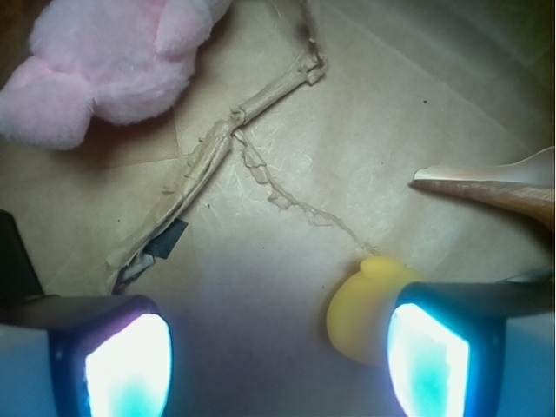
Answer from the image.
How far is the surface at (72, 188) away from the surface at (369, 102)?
10.3 cm

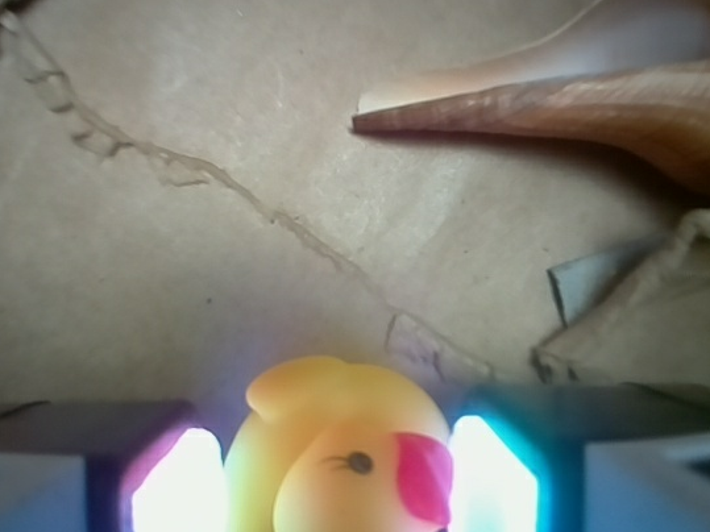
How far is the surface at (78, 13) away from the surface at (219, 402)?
7.3 cm

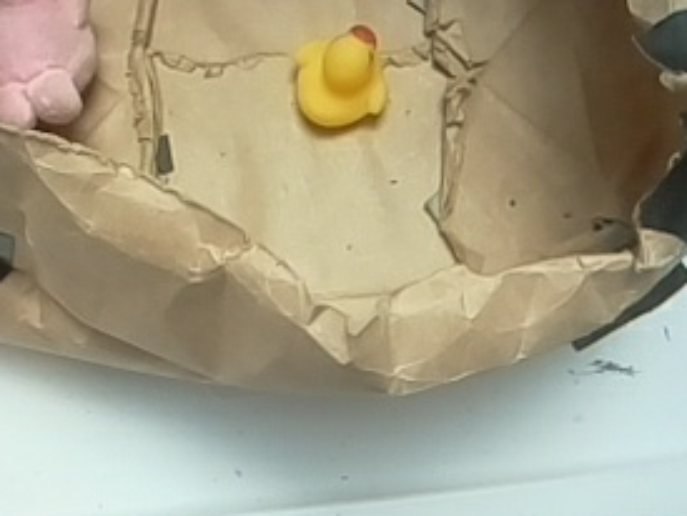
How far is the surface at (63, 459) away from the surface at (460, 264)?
15.9 cm

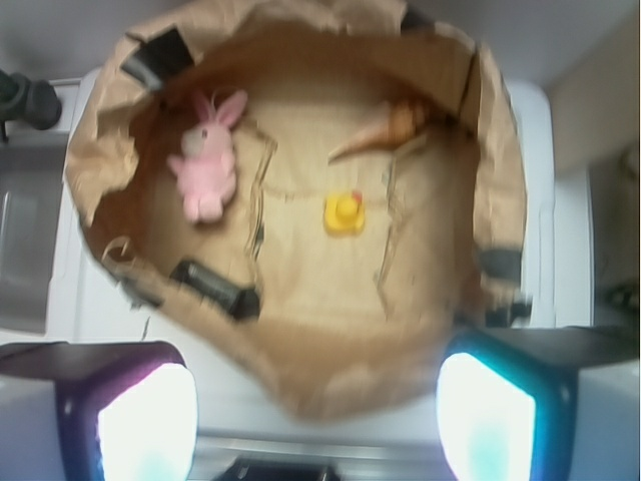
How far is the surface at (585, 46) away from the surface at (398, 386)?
28.5 cm

